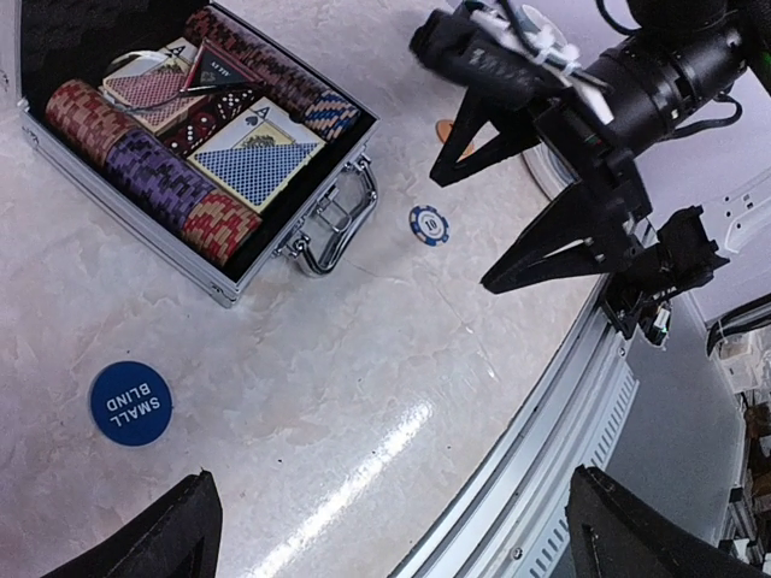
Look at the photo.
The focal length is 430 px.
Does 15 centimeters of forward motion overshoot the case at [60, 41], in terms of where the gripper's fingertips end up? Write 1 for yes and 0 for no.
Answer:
0
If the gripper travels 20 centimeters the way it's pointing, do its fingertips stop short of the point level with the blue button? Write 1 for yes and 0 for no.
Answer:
0
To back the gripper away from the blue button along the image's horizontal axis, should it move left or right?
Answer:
Right
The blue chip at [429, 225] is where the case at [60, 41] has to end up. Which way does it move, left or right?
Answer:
Right
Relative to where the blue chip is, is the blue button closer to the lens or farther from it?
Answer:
Closer
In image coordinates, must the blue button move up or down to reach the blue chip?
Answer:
Up
